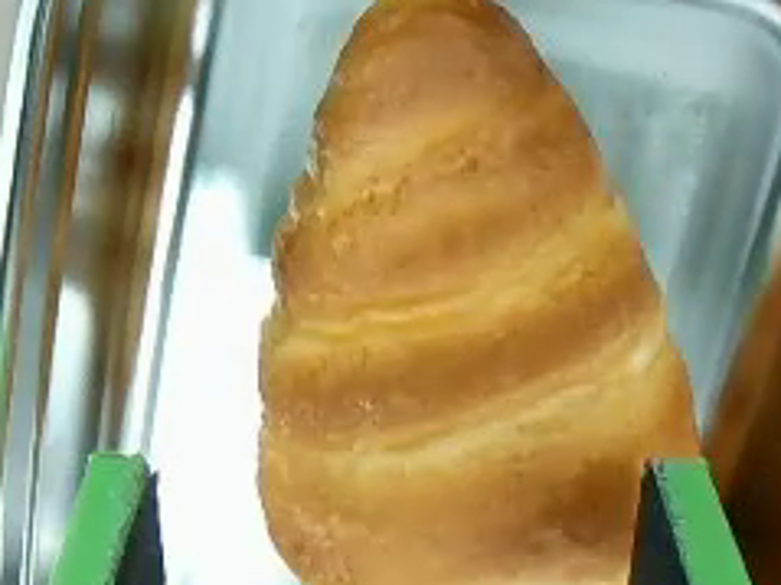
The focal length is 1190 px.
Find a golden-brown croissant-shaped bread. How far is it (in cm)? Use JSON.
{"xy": [475, 380], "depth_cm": 15.5}
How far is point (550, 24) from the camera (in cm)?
18.5
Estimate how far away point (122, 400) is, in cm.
20.0
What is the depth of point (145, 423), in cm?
20.5
